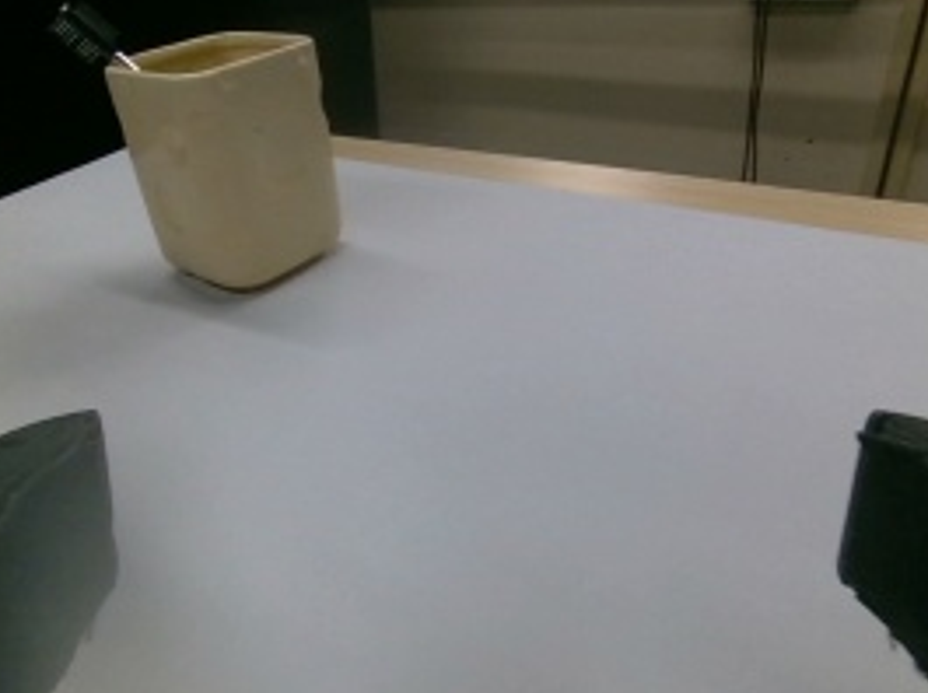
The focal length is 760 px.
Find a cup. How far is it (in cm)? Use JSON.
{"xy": [218, 106], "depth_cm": 33.4}
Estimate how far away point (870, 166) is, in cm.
130.0
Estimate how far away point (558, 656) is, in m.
0.20
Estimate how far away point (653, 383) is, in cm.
28.9
